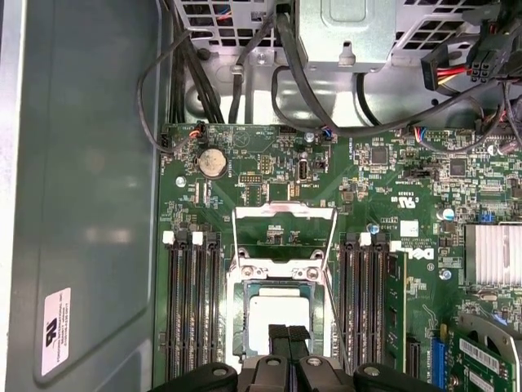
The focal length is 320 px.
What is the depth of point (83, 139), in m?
0.145
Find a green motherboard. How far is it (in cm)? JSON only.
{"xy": [403, 200], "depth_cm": 23.6}
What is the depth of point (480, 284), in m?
0.230
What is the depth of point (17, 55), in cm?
10.0
